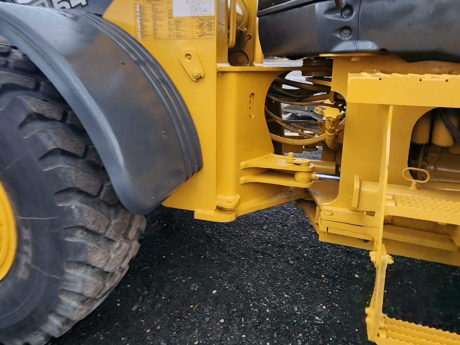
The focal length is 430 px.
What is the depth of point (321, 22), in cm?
202.1
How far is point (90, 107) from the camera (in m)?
1.752
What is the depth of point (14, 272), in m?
2.029
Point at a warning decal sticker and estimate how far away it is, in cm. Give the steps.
Location: (175, 18)
Edges: (135, 19), (214, 16)
Span in pixels = sqrt((214 - 135)^2 + (19 - 16)^2) = 79 px
Physical span ≈ 40.3 cm
Depth = focal length * physical span / span in pixels = 430 * 40.3 / 79 = 219.4 cm
